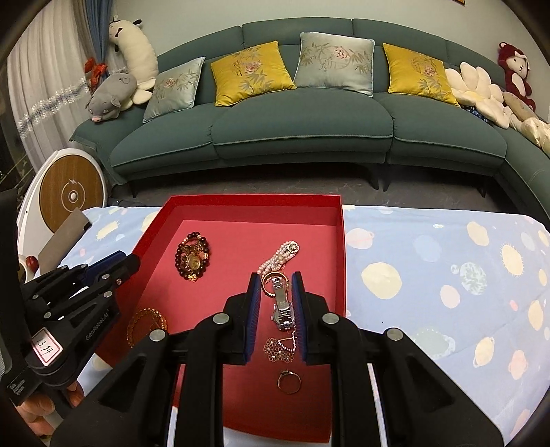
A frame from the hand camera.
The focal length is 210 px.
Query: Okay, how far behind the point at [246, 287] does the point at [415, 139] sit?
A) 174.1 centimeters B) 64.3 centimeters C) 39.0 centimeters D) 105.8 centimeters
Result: C
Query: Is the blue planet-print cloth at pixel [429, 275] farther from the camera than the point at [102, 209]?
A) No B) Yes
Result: A
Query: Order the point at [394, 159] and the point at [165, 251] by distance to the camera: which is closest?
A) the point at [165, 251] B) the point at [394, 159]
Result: A
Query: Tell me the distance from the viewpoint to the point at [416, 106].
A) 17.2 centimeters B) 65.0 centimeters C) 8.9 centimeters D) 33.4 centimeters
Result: B
